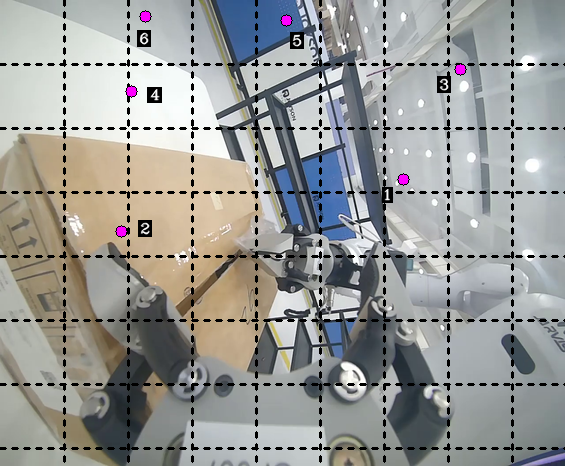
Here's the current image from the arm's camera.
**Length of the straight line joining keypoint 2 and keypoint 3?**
That's roughly 5.68 m.

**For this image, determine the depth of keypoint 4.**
Estimated at 0.36 m.

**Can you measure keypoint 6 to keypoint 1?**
It's about 6.09 m.

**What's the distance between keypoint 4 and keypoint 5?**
Straight line: 3.05 m.

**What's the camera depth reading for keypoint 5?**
Keypoint 5 sits about 2.33 m away.

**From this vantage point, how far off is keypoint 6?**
I'd say 1.34 m.

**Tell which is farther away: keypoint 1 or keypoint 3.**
Keypoint 1 is further.

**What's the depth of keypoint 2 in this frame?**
I'd say 0.12 m.

